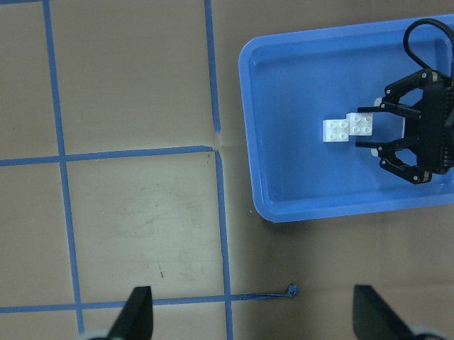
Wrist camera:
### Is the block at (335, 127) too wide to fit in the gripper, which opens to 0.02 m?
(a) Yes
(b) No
a

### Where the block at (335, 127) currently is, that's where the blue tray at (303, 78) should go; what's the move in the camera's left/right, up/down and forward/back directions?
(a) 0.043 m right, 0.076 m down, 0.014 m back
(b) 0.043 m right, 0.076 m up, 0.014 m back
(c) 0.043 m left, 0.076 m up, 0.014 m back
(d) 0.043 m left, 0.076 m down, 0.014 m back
a

